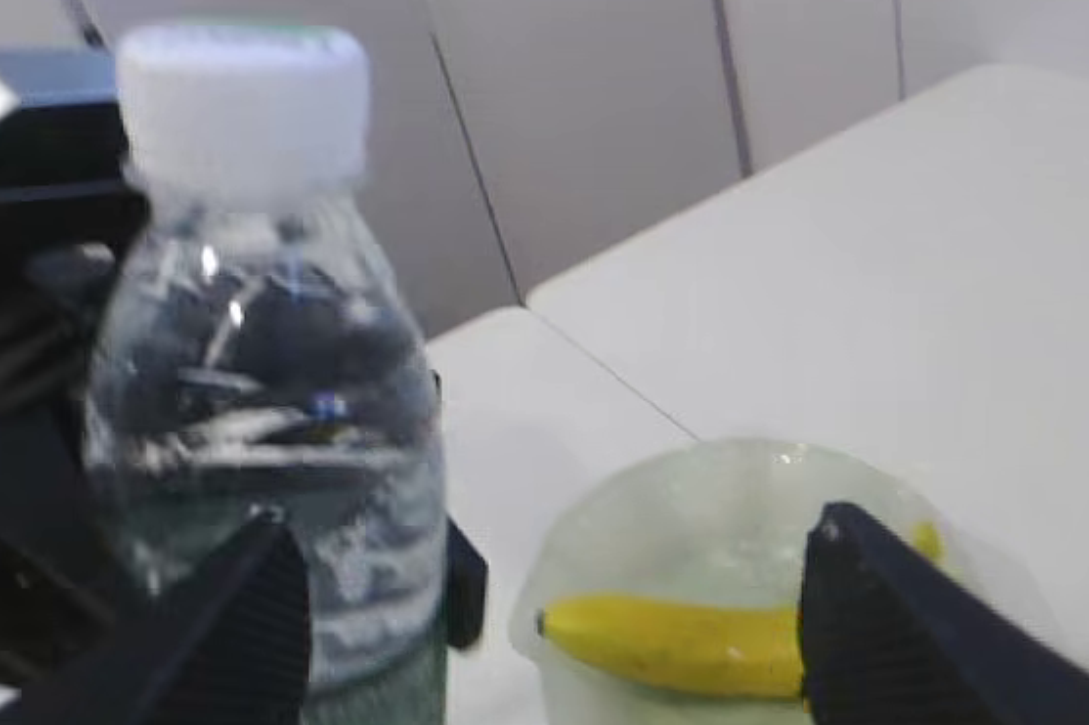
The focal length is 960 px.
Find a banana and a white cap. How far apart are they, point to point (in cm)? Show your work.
Banana: pixel (663, 643), depth ≈ 46.5 cm
White cap: pixel (237, 110), depth ≈ 15.8 cm
Difference in the image plane ≈ 21.4 cm
Depth difference = 46.5 - 15.8 = 30.7 cm
Distance = √(difference in the image plane² + depth difference²) = √(21.4² + 30.7²) = 37.4 cm
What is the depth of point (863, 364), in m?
0.673
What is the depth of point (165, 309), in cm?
16.5
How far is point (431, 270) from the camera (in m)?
1.482
